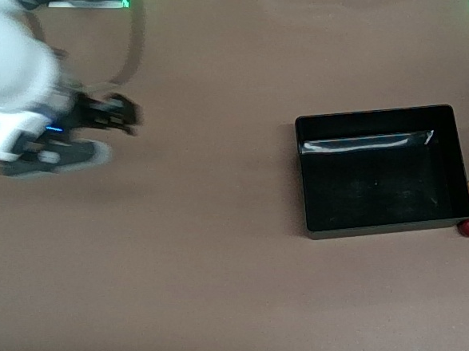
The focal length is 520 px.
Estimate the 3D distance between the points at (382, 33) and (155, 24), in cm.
54.0
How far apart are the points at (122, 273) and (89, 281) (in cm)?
6.7
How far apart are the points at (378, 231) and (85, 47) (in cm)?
79.8
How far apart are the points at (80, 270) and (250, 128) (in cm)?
46.0
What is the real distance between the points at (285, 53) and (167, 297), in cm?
61.0
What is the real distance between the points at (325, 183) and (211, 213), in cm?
24.9
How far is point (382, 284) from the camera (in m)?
1.045
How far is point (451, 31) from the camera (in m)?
1.232
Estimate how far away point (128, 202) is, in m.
1.100
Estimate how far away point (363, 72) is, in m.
1.202
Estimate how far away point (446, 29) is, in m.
1.234
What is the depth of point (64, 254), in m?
1.061
